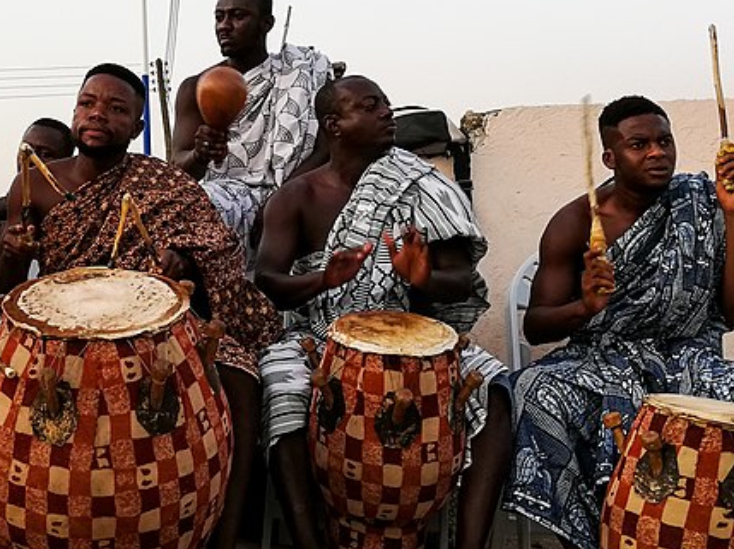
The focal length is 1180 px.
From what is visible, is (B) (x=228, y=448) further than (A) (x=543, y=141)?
No

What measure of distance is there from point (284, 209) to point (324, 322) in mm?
410

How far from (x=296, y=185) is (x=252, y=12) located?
133cm

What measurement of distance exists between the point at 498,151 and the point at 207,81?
1.27m

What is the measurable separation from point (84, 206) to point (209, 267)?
1.46ft

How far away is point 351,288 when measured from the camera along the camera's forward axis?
12.3ft

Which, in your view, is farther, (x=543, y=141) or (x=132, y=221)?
(x=543, y=141)

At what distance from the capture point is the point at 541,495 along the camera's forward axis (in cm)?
330

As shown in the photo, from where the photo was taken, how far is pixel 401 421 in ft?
10.4

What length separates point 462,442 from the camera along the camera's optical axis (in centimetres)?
329

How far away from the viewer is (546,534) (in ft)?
14.6

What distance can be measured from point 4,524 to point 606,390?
1.71 m

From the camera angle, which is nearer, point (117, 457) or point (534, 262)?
point (117, 457)

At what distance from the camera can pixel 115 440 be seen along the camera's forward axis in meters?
2.72

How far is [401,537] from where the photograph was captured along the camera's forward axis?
332 centimetres

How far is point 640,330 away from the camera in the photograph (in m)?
3.71

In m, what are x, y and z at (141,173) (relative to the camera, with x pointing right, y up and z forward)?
(-0.70, 0.31, 3.62)

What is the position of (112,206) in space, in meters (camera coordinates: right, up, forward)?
(-0.78, 0.21, 3.55)

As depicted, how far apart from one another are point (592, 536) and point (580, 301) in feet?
2.25

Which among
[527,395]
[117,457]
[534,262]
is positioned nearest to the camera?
[117,457]

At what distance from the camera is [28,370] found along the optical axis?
2.73m

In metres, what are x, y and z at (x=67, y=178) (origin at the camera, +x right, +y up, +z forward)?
(-0.96, 0.31, 3.72)

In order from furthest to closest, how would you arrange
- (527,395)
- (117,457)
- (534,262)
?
(534,262) → (527,395) → (117,457)
